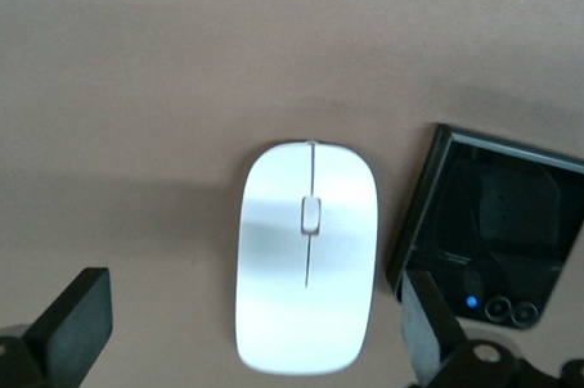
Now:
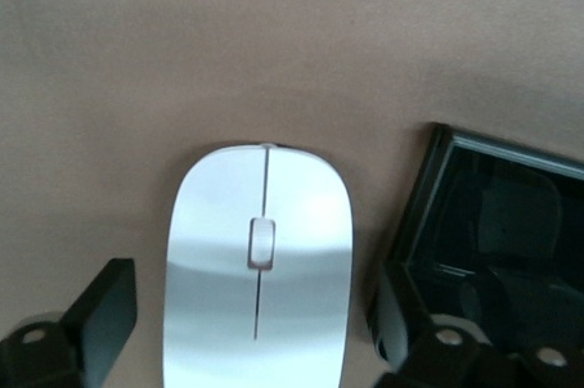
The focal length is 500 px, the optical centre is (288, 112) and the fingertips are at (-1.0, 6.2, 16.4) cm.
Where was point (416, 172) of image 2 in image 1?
[423, 161]
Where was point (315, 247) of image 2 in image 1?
[350, 218]
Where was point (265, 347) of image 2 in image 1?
[313, 292]
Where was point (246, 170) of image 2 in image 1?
[297, 161]
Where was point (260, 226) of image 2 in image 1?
[309, 203]
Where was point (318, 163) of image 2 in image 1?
[352, 156]
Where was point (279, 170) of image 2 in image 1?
[323, 161]
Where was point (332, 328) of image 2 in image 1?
[362, 280]
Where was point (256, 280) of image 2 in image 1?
[307, 242]
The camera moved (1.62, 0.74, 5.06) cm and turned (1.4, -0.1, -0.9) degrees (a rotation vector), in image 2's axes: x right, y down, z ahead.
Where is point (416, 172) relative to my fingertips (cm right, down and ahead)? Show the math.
In image 1: (423, 161)
Lens distortion: small
With the camera's turn undone = (423, 161) rotated by (-1.4, 0.1, 0.9) degrees = (423, 176)
Parallax in x = 423 - 416 = 7 px, too small to triangulate
Estimated depth ≈ 16.3 cm
Right of the camera = (x - centre x) * depth / focal length = (416 - 288) * 16.3 / 500 = 4.2 cm
Down from the camera = (y - centre y) * depth / focal length = (172 - 112) * 16.3 / 500 = 2.0 cm
From the fingertips = (right, down, depth) - fingertips = (4.2, 2.0, 16.3) - (-1.0, 6.2, 16.4) = (5.2, -4.2, -0.1) cm
Between the fingers? no
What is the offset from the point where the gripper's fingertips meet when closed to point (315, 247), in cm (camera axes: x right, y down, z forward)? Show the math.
In image 1: (350, 218)
Lens distortion: small
With the camera's turn undone = (350, 218) rotated by (-1.4, 0.1, 0.9) degrees = (349, 232)
Parallax in x = 349 - 315 = 34 px
Pixels from centre = 349 - 288 = 61 px
Depth = (focal length * move right - pixels from centre * move ahead) / parallax = (500 * 1.62 - 61 * 5.06) / 34 = (810 - 308.66) / 34 = 501.34 / 34 = 14.7 cm
Right of the camera = (x - centre x) * depth / focal length = (315 - 288) * 14.7 / 500 = 0.8 cm
Down from the camera = (y - centre y) * depth / focal length = (247 - 112) * 14.7 / 500 = 4.0 cm
From the fingertips = (right, down, depth) - fingertips = (0.8, 4.0, 14.7) - (-1.0, 6.2, 16.4) = (1.8, -2.2, -1.7) cm
Between the fingers? no
